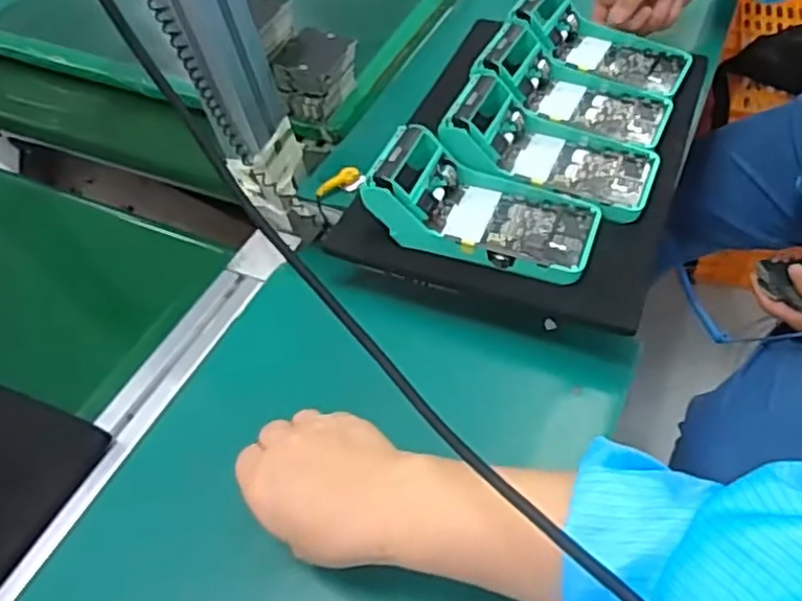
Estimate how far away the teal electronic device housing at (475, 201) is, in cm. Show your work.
Edge pixels: (371, 167), (584, 267)
True span ≈ 18.3 cm
Span in pixels = √((584 − 371)² + (267 − 167)²) = 235 px
Focal length ≈ 680 px
Depth = focal length × true span ÷ span in pixels = 680 × 18.3 ÷ 235 = 53.0 cm
